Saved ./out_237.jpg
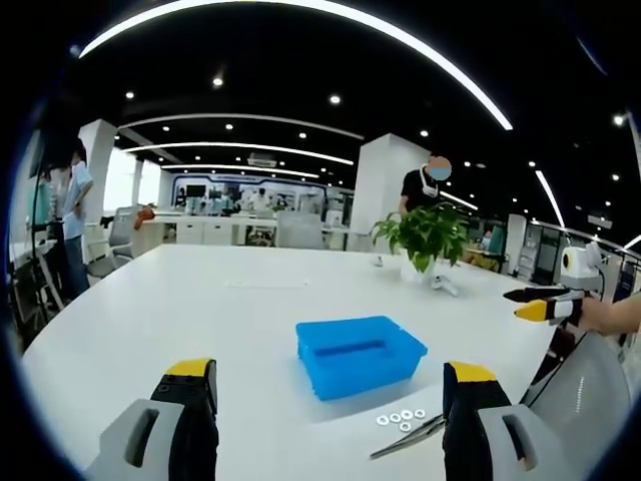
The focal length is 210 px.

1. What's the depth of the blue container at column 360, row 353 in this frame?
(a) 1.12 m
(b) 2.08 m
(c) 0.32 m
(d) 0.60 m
(c) 0.32 m
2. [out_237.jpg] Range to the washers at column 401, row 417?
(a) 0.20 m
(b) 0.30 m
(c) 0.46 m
(a) 0.20 m
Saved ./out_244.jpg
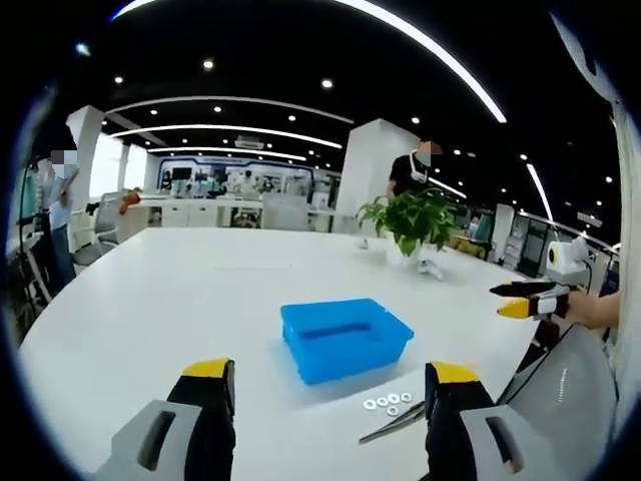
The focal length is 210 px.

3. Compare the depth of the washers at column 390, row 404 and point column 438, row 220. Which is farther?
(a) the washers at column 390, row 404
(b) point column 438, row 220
(b) point column 438, row 220
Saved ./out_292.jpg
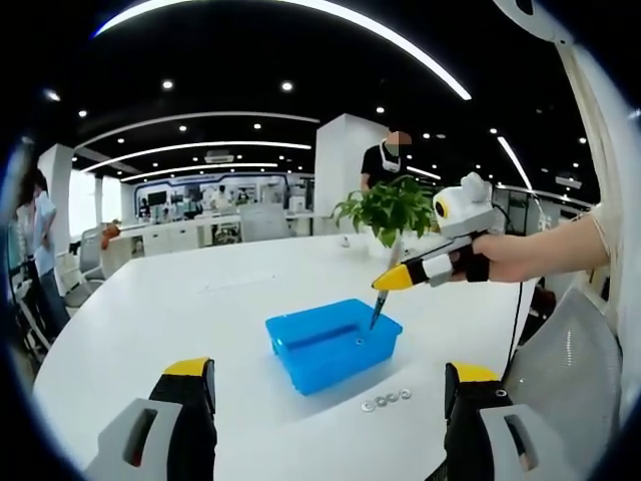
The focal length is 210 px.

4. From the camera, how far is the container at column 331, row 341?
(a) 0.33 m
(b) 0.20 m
(a) 0.33 m
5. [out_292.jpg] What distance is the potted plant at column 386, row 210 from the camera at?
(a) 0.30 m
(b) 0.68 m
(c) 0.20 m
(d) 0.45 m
(b) 0.68 m
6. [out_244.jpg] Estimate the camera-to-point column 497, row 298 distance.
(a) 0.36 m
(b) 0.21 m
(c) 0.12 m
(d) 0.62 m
(d) 0.62 m
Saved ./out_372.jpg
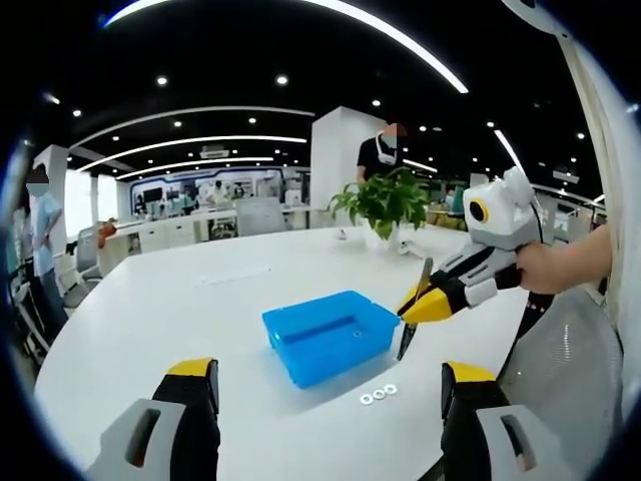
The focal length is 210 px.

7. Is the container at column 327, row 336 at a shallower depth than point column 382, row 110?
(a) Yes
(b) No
(a) Yes
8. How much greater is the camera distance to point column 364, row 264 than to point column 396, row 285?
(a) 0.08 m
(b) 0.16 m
(b) 0.16 m
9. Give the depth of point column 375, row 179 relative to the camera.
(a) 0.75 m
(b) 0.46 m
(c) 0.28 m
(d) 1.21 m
(a) 0.75 m
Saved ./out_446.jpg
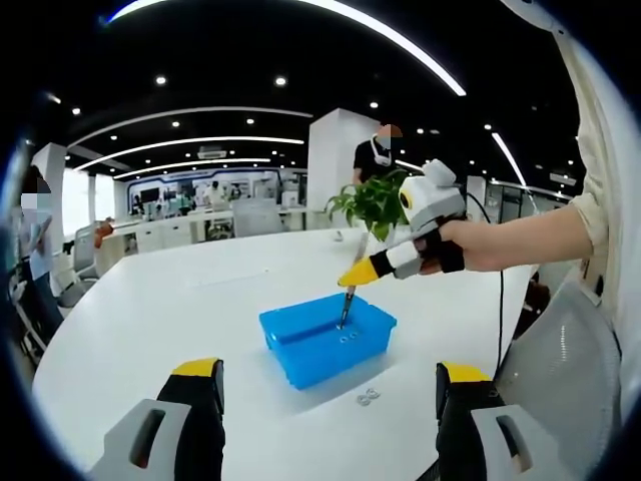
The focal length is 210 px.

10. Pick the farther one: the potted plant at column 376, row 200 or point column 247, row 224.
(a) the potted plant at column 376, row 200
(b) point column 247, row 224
(b) point column 247, row 224
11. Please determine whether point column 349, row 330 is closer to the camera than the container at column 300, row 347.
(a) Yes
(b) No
(b) No
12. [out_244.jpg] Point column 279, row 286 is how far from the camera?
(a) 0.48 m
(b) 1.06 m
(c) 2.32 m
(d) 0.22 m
(a) 0.48 m
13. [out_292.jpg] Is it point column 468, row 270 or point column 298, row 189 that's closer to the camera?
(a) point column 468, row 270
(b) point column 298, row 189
(a) point column 468, row 270
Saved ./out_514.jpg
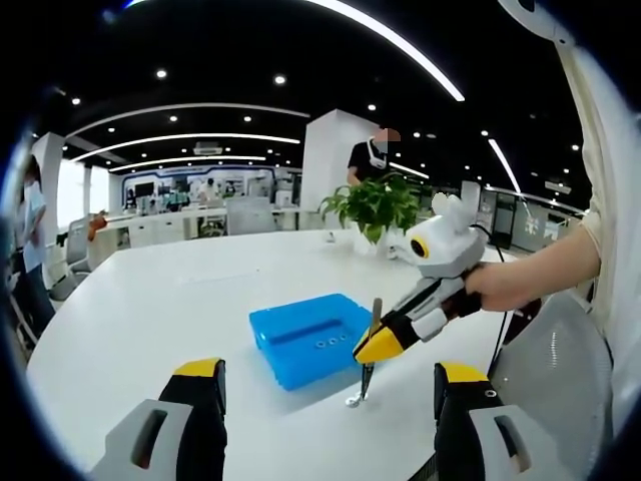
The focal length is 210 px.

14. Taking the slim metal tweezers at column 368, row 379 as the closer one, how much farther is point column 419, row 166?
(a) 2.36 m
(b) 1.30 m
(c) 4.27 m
(c) 4.27 m
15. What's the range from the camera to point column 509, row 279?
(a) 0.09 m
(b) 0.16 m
(b) 0.16 m
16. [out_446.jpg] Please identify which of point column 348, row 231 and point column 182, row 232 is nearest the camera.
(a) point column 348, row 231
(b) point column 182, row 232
(a) point column 348, row 231
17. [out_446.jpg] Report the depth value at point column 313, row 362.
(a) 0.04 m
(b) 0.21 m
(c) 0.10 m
(b) 0.21 m
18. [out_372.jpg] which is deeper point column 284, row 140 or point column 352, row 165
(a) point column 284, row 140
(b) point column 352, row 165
(a) point column 284, row 140
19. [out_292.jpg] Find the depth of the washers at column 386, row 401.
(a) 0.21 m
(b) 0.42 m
(a) 0.21 m
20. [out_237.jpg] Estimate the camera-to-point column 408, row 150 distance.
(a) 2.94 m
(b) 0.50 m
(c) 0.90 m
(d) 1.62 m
(a) 2.94 m
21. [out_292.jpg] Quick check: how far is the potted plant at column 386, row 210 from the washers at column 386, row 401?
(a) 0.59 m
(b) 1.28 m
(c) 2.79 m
(a) 0.59 m
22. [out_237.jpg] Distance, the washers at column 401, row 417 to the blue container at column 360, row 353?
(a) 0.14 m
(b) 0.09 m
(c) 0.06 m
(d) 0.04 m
(a) 0.14 m
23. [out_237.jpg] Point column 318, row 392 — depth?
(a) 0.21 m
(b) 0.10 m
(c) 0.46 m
(a) 0.21 m
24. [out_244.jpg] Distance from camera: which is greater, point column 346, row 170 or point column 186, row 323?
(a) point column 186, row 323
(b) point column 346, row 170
(b) point column 346, row 170
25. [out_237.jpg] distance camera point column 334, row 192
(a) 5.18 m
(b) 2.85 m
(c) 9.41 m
(a) 5.18 m
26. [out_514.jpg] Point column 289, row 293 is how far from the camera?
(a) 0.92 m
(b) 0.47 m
(b) 0.47 m
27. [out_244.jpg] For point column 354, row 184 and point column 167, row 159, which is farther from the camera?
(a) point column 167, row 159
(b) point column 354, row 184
(a) point column 167, row 159
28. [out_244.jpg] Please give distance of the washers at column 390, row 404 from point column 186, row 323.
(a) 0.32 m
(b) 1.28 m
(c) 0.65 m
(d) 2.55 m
(a) 0.32 m
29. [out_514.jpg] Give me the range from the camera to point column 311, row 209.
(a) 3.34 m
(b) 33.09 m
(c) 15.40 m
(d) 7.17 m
(a) 3.34 m
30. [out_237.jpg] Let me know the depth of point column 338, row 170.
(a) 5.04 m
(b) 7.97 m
(a) 5.04 m
